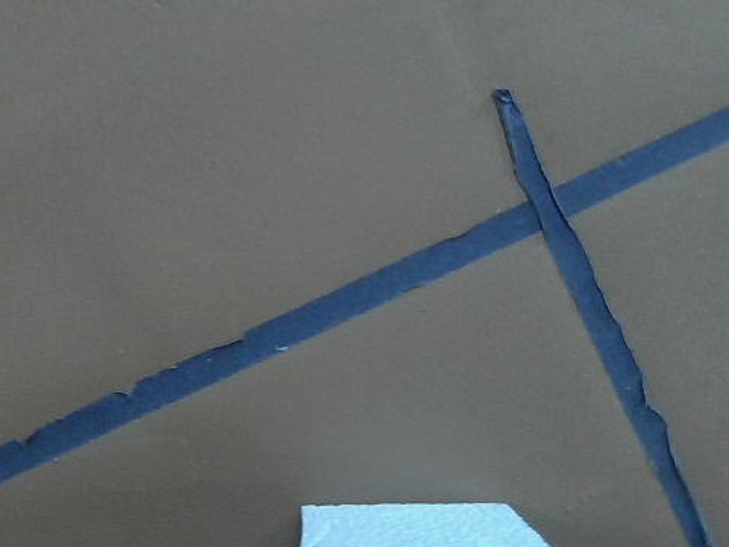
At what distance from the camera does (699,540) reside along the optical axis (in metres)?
0.214

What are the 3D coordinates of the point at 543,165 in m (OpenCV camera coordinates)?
(0.053, -0.032, 0.214)

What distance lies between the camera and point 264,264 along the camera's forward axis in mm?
205

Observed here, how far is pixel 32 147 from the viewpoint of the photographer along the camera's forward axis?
7.91 inches

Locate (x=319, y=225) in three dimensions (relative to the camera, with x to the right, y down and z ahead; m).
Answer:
(-0.013, -0.014, 0.207)

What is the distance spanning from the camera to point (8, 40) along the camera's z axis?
20.2cm

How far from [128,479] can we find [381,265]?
0.096 m

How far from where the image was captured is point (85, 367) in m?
0.199

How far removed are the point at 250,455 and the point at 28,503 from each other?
0.065m

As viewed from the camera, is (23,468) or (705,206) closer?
(23,468)

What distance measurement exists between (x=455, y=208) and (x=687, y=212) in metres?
0.070

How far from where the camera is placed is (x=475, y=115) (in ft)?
0.700

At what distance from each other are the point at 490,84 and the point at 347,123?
0.045 meters

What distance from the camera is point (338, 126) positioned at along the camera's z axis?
209 mm

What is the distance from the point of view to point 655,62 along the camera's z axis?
0.720 ft

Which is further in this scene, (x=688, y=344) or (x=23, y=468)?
(x=688, y=344)

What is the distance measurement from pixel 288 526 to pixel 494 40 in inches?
6.16

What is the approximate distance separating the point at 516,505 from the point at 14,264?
6.38 inches

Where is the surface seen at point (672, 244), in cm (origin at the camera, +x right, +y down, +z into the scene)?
(9.2, -0.9, 21.7)

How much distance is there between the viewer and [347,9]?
0.211m
